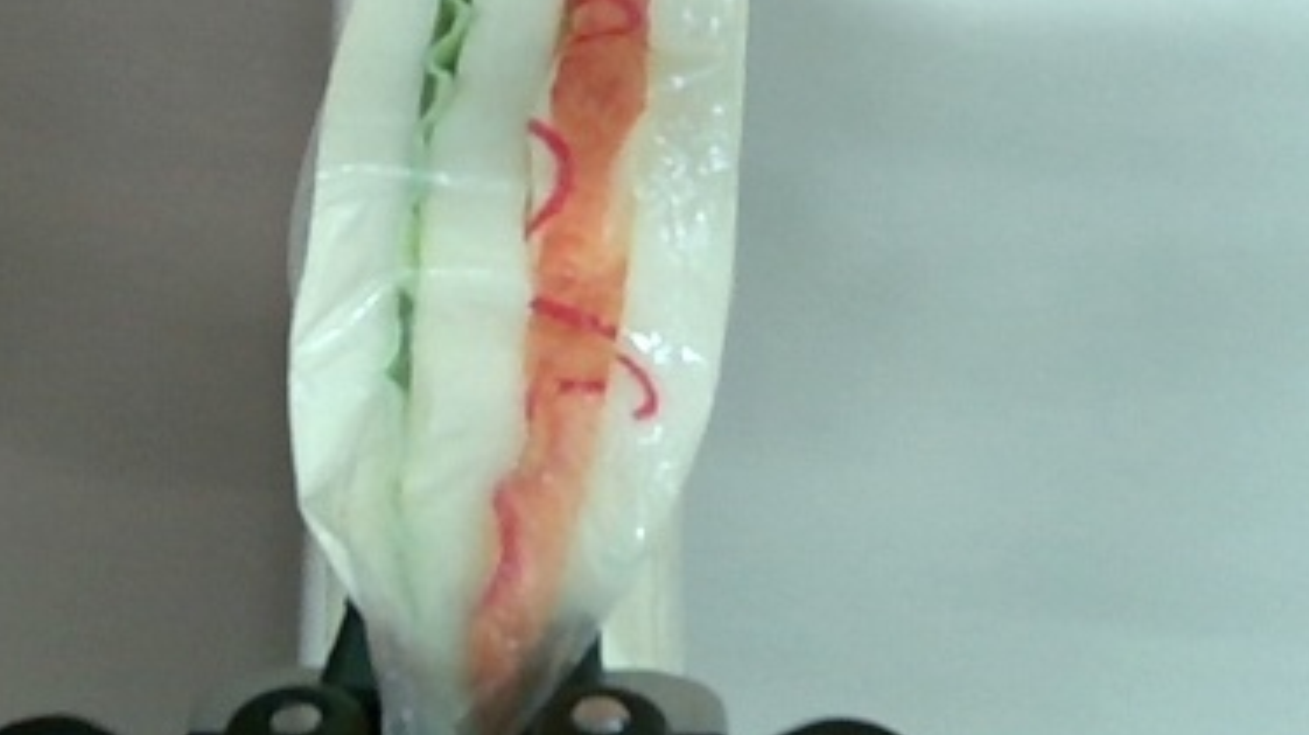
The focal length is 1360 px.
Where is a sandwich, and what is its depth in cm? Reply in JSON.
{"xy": [523, 281], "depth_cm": 13.0}
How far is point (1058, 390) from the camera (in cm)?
31.0
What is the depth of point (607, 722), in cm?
11.6
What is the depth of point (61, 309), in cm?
31.9
